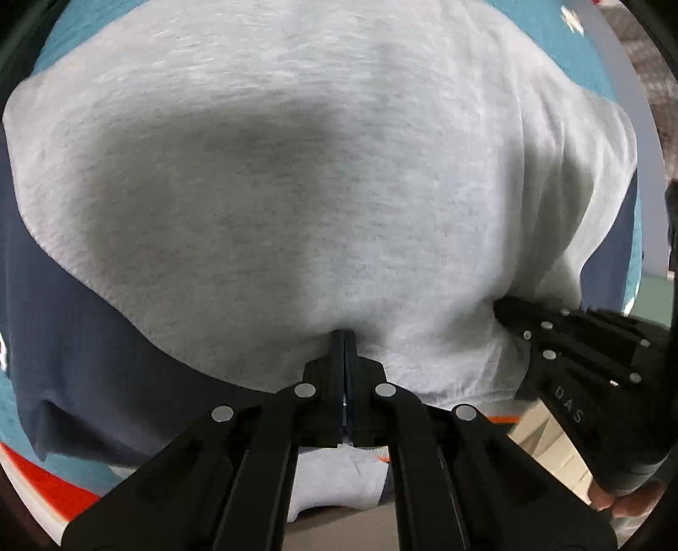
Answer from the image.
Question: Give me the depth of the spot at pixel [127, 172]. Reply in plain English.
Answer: The spot at pixel [127, 172] is at a depth of 74 millimeters.

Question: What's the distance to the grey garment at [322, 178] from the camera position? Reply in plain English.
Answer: The grey garment at [322, 178] sits 96 millimeters from the camera.

